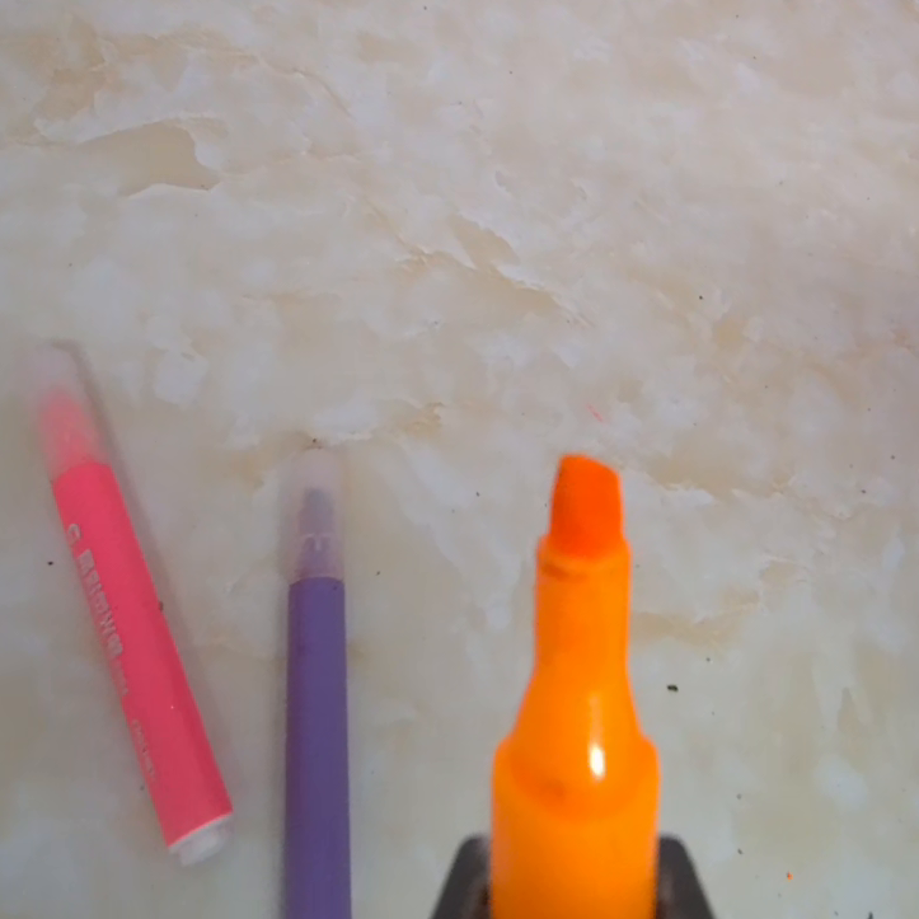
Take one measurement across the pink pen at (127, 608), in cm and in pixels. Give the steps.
Physical size: about 12.0 cm
Edge pixels: (57, 390), (201, 835)
Size in pixels = sqrt((201 - 57)^2 + (835 - 390)^2) = 468 px
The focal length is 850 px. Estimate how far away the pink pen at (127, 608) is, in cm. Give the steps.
Depth = focal length * physical size / size in pixels = 850 * 12.0 / 468 = 21.8 cm
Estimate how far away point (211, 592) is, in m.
0.234
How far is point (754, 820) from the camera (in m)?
0.249
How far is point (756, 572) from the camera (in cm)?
28.5
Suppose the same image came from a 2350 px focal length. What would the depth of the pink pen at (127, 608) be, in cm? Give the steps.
Depth = focal length * physical size / size in pixels = 2350 * 12.0 / 468 = 60.3 cm
